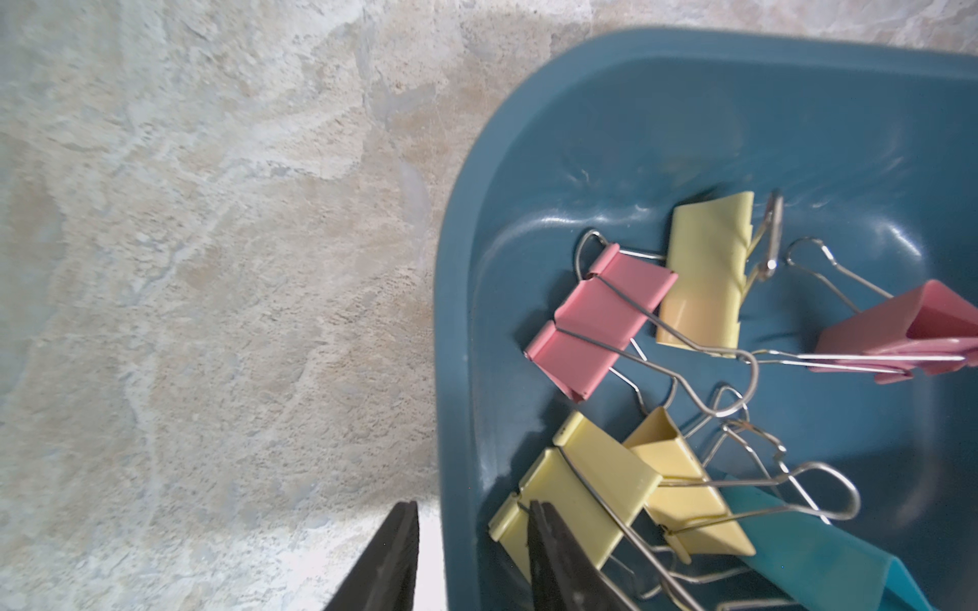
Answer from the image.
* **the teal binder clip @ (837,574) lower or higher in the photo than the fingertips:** lower
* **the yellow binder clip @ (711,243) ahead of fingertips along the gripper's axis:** 5.5 centimetres
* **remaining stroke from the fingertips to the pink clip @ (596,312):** 4.5 centimetres
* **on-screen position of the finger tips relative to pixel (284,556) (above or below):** above
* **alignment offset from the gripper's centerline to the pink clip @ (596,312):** right by 4.0 centimetres; up by 3.2 centimetres
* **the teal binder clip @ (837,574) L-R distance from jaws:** right by 11.3 centimetres
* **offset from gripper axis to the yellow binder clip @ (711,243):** right by 8.1 centimetres; up by 5.3 centimetres
